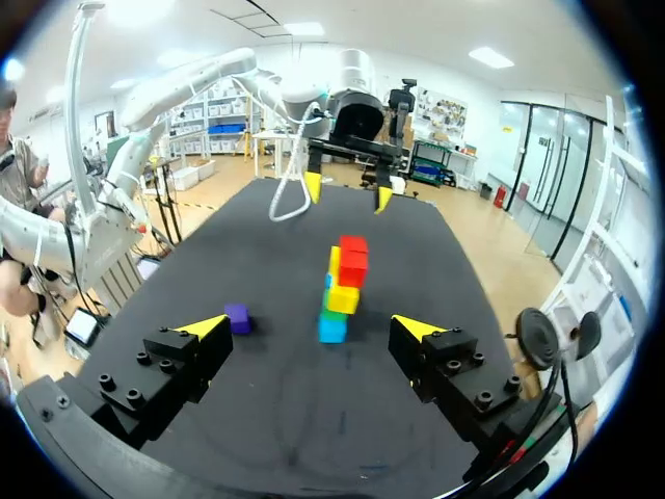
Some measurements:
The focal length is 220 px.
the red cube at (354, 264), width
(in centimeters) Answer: Best guess: 2.9 centimeters.
